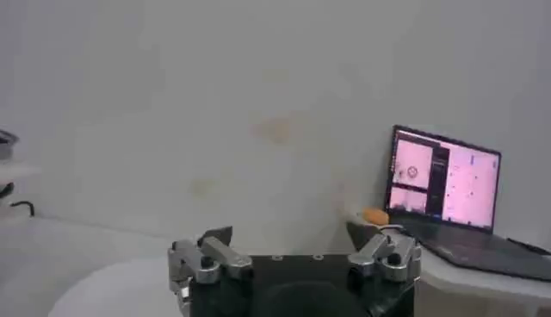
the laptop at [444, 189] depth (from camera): 78.1 cm
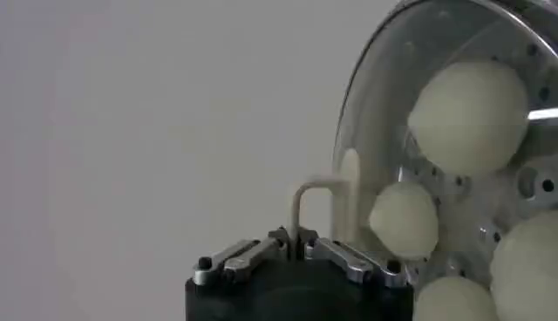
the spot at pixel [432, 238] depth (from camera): 24.4 cm
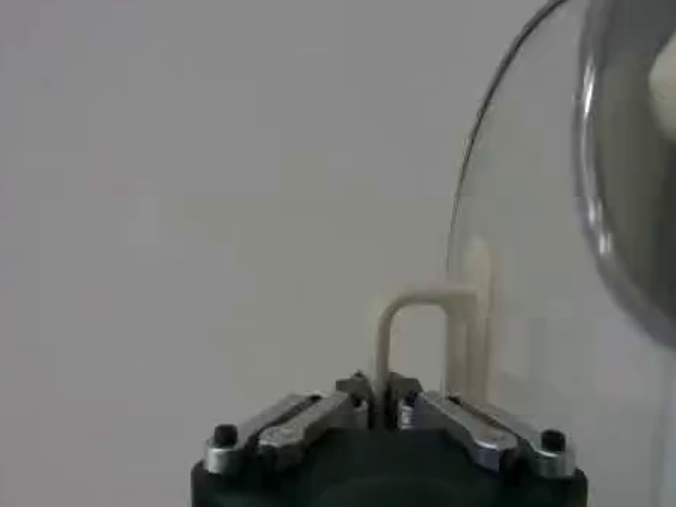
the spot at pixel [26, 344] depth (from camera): 52.1 cm
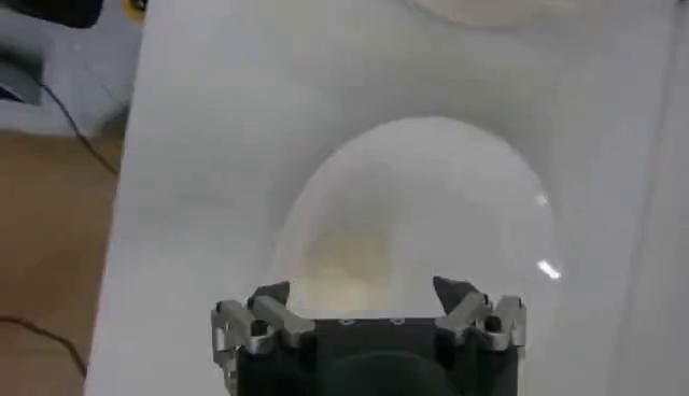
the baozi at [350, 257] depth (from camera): 33.7 cm
